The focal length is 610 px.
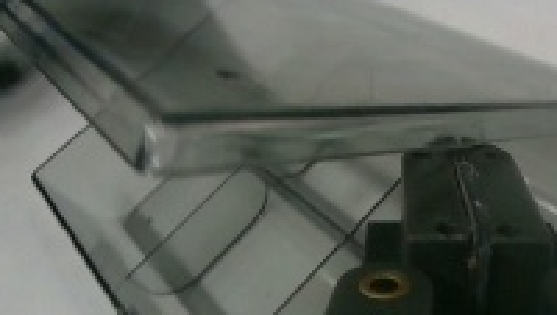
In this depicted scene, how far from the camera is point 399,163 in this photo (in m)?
0.221

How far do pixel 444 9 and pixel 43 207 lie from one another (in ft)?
0.698

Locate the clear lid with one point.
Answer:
(263, 57)

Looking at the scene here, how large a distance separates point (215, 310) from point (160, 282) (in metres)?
0.031

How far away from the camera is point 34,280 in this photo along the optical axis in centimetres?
28.7

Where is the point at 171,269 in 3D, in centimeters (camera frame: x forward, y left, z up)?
(24.6, 4.0, -4.3)

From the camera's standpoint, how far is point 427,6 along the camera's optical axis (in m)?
0.268

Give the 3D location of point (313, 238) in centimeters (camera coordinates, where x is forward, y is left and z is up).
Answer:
(22.1, -1.3, -2.9)

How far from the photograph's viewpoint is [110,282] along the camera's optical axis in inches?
7.72

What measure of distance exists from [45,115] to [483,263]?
0.339m

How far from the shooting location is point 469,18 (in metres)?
0.251

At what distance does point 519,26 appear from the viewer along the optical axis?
23.4 cm

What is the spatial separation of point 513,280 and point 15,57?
43.0cm

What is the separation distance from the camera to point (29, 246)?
0.304 m

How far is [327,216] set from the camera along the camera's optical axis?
0.727ft

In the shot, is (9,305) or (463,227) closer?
(463,227)
